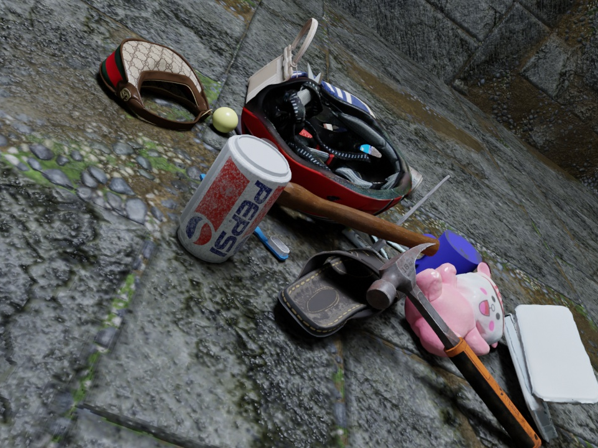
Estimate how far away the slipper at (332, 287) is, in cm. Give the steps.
Edges: (286, 311), (380, 311)
Real span across the line of sight ≈ 12.1 cm
Span in the image = 380 − 286 = 94 px
Focal length ≈ 570 px
Depth = focal length × real span / span in the image = 570 × 12.1 / 94 = 73.4 cm
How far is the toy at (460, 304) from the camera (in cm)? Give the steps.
Edges: (404, 310), (503, 310)
Real span across the line of sight ≈ 14.8 cm
Span in the image = 503 − 404 = 99 px
Depth = focal length × real span / span in the image = 570 × 14.8 / 99 = 85.2 cm
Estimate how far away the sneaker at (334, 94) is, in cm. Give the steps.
Edges: (292, 74), (374, 114)
Real span across the line of sight ≈ 19.2 cm
Span in the image = √((374 − 292)² + (114 − 74)²) = 91 px
Depth = focal length × real span / span in the image = 570 × 19.2 / 91 = 120.3 cm
